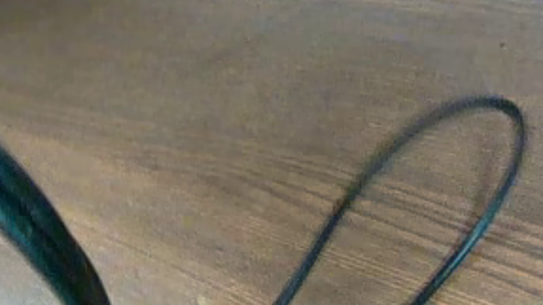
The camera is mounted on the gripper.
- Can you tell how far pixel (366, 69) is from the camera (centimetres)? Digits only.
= 44.0
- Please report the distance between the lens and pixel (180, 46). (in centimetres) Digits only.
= 52.7
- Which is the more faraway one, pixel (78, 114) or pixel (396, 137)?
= pixel (78, 114)
